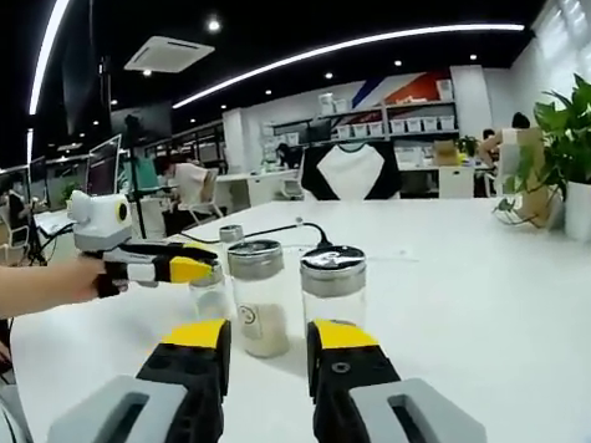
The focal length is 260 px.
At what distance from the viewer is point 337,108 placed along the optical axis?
5066 mm

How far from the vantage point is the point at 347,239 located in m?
0.621

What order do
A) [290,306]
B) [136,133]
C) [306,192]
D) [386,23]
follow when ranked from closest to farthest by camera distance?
[290,306] → [306,192] → [136,133] → [386,23]

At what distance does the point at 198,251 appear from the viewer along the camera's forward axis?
314mm

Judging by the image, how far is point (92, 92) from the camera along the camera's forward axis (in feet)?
2.003

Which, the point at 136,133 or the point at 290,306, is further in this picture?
the point at 136,133

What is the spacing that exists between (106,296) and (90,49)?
27.46 inches

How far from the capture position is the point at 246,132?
5763 mm

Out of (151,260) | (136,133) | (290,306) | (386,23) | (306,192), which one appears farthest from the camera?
(386,23)

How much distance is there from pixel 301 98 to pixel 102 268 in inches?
229.12

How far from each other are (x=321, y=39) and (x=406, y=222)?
3.962 m

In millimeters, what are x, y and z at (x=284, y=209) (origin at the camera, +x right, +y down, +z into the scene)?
(-46, -49, 1089)

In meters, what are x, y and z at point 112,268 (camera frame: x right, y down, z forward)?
(-0.208, 0.058, 0.246)

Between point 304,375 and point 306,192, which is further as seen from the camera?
point 306,192

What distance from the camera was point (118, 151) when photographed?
65.7 cm

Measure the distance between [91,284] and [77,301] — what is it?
3.5 cm

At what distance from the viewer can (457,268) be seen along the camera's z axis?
38.8cm

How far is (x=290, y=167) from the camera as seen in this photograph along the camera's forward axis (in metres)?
4.529

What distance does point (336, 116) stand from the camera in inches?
198.44

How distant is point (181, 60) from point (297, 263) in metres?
3.518

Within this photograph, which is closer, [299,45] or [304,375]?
[304,375]

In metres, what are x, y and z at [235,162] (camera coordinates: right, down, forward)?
(-1.333, -1.327, 5.695)

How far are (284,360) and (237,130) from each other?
5863 millimetres
